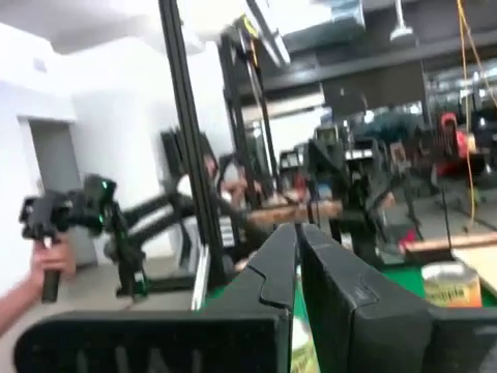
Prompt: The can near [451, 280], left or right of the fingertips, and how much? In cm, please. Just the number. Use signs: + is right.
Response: 21.8

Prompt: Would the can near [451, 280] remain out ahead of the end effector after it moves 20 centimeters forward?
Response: Yes.

